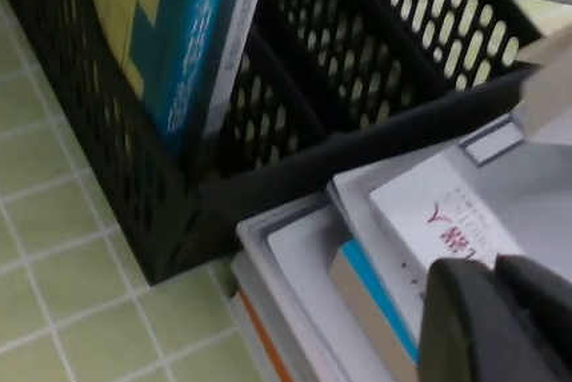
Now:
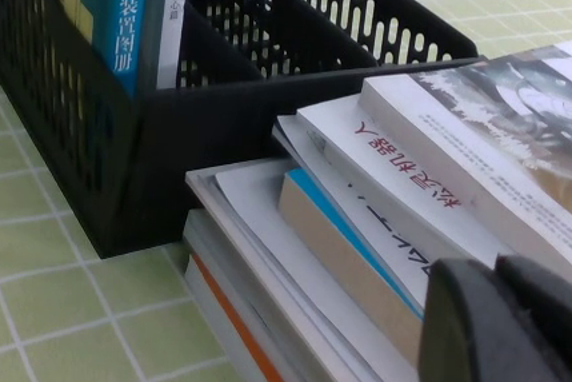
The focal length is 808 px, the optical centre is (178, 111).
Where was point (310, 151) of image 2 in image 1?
[365, 221]
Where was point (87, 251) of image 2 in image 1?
[136, 277]
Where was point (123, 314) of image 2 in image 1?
[173, 355]
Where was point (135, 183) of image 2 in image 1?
[187, 243]
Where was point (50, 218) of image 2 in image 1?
[98, 238]
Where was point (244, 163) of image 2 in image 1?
[297, 211]
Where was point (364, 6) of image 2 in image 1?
out of view
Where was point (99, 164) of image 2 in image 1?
[149, 211]
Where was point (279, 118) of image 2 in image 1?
[336, 178]
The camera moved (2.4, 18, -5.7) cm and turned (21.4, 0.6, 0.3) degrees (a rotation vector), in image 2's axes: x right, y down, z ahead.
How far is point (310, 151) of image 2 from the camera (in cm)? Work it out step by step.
In image 1: (365, 221)
Lens distortion: small
Corrected for the turn = (365, 221) rotated by (-21.4, -0.6, -0.3) degrees = (382, 560)
Shift in y = 560 - 151 = 409 px
Pixels from centre = 560 - 111 = 449 px
Depth = (focal length · move down - pixels from centre · move ahead) / shift = (808 · 18 - 449 · (-5.7)) / 409 = (14544 - (-2559.3)) / 409 = 17103.3 / 409 = 41.8 cm
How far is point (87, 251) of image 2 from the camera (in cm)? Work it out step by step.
In image 1: (136, 277)
Lens distortion: small
Corrected for the turn = (136, 277) rotated by (-21.4, -0.6, -0.3) degrees = (122, 636)
Shift in y = 636 - 251 = 385 px
Pixels from centre = 636 - 111 = 525 px
Depth = (focal length · move down - pixels from centre · move ahead) / shift = (808 · 18 - 525 · (-5.7)) / 385 = (14544 - (-2992.5)) / 385 = 17536.5 / 385 = 45.5 cm
